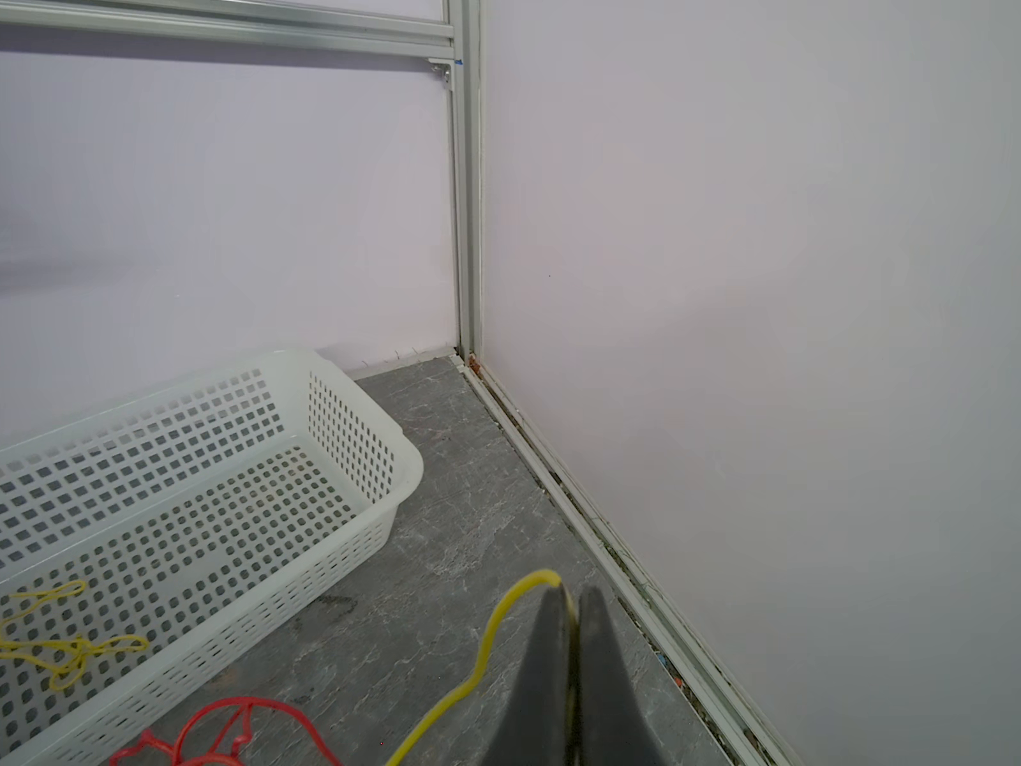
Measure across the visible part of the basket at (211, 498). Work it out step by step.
Physical size ~ 24.6 cm
Opposite edges: (107, 408), (212, 675)
Size in pixels = sqrt((212 - 107)**2 + (675 - 408)**2) = 287 px
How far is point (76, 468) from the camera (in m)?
0.377
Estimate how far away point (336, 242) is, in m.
0.547
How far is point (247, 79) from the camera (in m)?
0.422
